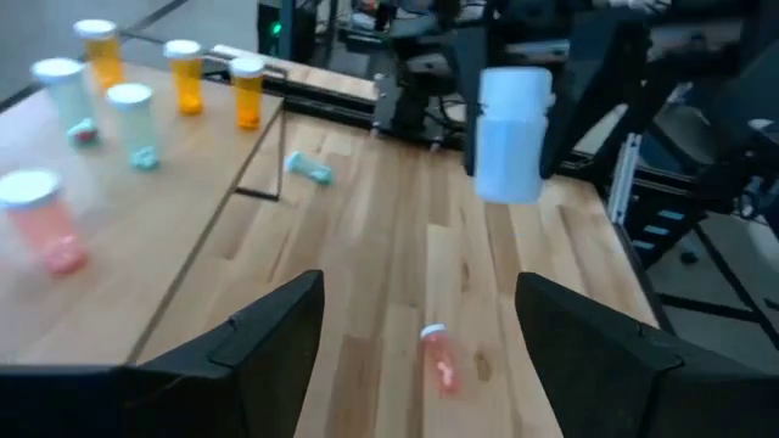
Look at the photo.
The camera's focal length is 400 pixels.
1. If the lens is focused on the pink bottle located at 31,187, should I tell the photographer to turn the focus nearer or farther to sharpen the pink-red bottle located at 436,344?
farther
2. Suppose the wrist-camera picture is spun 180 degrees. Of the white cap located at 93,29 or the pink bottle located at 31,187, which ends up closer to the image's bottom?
the white cap
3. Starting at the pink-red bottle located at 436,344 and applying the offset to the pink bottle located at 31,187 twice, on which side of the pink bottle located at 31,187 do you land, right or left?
left
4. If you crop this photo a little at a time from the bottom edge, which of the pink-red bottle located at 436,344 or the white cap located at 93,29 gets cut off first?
the pink-red bottle
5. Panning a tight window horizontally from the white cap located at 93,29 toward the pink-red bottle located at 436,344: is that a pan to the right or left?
right
